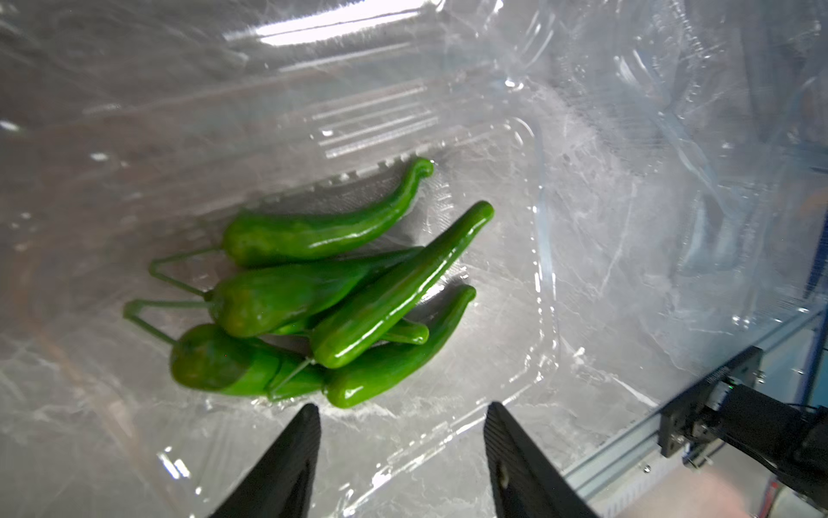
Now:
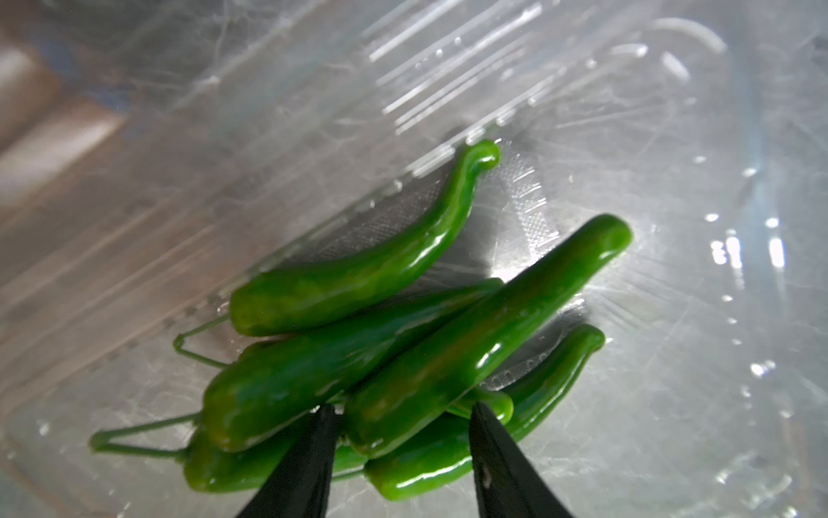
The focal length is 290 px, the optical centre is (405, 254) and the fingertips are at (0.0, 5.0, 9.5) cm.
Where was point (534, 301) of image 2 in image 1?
[447, 249]
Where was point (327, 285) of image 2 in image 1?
[318, 229]
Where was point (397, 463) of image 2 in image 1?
[347, 377]
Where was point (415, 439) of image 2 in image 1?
[363, 357]
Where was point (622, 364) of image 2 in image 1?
[481, 322]
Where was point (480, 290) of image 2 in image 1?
[410, 252]
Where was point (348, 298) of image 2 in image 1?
[333, 242]
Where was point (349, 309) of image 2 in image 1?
[328, 252]
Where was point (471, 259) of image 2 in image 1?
[404, 234]
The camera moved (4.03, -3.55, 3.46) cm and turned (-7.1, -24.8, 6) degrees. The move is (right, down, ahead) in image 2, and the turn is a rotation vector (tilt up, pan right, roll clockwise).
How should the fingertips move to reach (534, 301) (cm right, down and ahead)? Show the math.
Match in image 1: (447, 249)
Lens distortion: small
Without the rotation = (447, 249) rotated by (7.1, 24.8, -6) degrees = (592, 195)
Disparity in y = 195 - 301 = -106 px
Pixels from centre = 195 - 254 = -59 px
Depth = (focal length · move down - pixels from centre · move ahead) / disparity = (290 · (-3.55) - (-59) · 3.46) / (-106) = (-1029.5 - (-204.14)) / (-106) = -825.36 / (-106) = 7.8 cm
Right of the camera = (x - centre x) · depth / focal length = (534 - 405) · 7.8 / 290 = 3.5 cm
Down from the camera = (y - centre y) · depth / focal length = (301 - 254) · 7.8 / 290 = 1.3 cm
From the fingertips = (right, down, depth) - fingertips = (3.5, 1.3, 7.8) - (0.0, 5.0, 9.5) = (3.5, -3.7, -1.7) cm
Between the fingers? no
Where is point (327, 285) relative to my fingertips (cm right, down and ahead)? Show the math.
Match in image 1: (318, 229)
Lens distortion: small
Without the rotation = (318, 229) rotated by (7.1, 24.8, -6) degrees = (442, 196)
Disparity in x = 442 - 327 = 115 px
Pixels from centre = 442 - 405 = 37 px
Depth = (focal length · move right - pixels from centre · move ahead) / disparity = (290 · 4.03 - 37 · 3.46) / 115 = (1168.7 - 128.02) / 115 = 1040.68 / 115 = 9.0 cm
Right of the camera = (x - centre x) · depth / focal length = (327 - 405) · 9.0 / 290 = -2.4 cm
Down from the camera = (y - centre y) · depth / focal length = (285 - 254) · 9.0 / 290 = 1.0 cm
From the fingertips = (right, down, depth) - fingertips = (-2.4, 1.0, 9.0) - (0.0, 5.0, 9.5) = (-2.4, -4.0, -0.5) cm
Between the fingers? no
